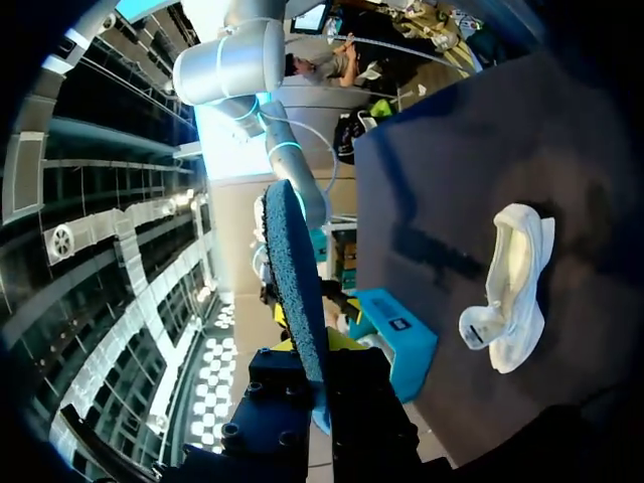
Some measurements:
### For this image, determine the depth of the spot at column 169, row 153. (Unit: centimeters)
419.3 cm

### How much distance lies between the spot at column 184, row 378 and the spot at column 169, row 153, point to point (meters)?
5.957 m

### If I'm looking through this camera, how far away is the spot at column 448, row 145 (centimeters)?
39.4 cm

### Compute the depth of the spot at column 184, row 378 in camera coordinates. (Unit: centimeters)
393.0 cm

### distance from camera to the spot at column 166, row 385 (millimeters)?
3295 mm

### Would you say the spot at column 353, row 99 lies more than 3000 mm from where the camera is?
No

